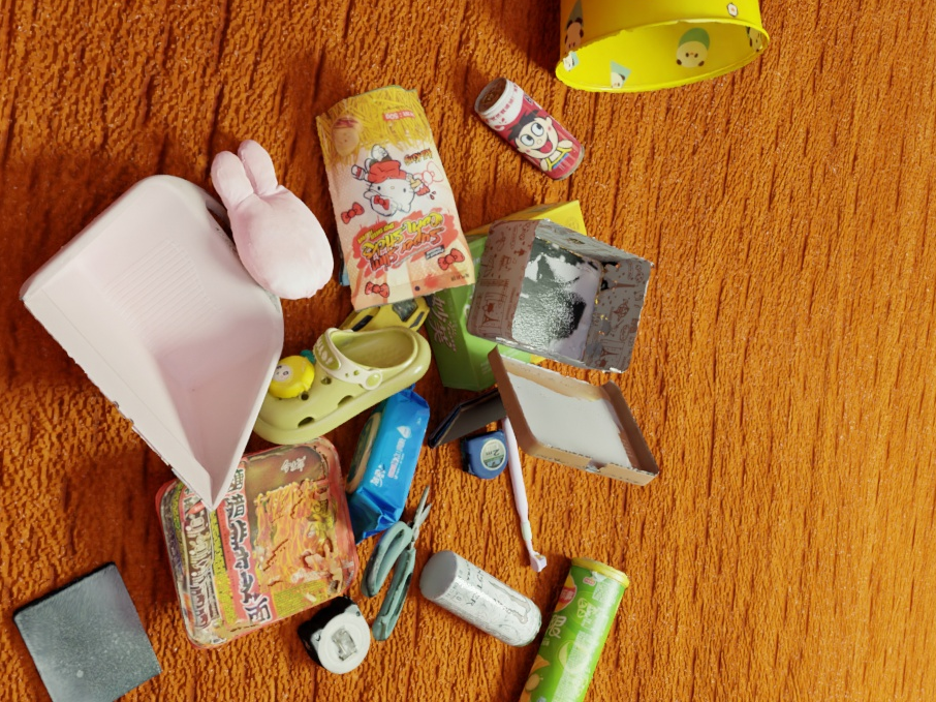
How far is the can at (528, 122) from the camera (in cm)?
108.1
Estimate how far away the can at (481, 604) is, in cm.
106.0
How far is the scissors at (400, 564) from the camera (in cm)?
97.5
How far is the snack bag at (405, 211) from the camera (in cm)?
94.8
